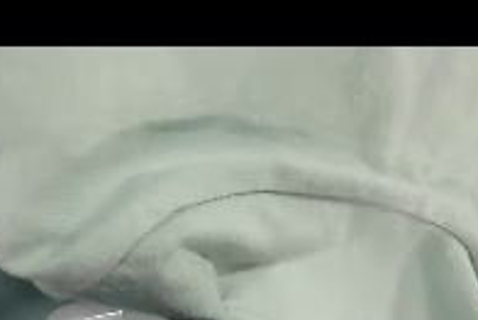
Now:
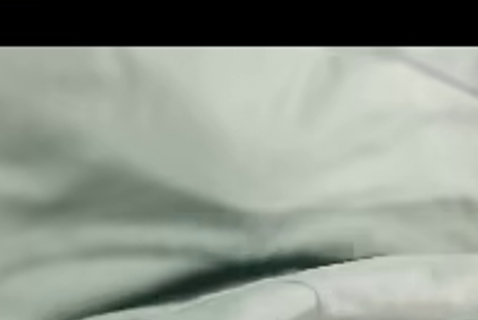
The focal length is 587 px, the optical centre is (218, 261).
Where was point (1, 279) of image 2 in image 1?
out of view
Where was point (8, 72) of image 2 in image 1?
out of view
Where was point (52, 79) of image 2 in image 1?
out of view
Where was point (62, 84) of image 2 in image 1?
out of view
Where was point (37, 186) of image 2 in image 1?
out of view
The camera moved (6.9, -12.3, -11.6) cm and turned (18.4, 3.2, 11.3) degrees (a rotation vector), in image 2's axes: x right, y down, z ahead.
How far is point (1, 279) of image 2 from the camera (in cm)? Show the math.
Match in image 1: out of view, so can't triangulate
Estimated depth ≈ 25.3 cm
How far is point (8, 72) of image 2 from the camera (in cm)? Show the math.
Match in image 1: out of view, so can't triangulate
Estimated depth ≈ 24.3 cm
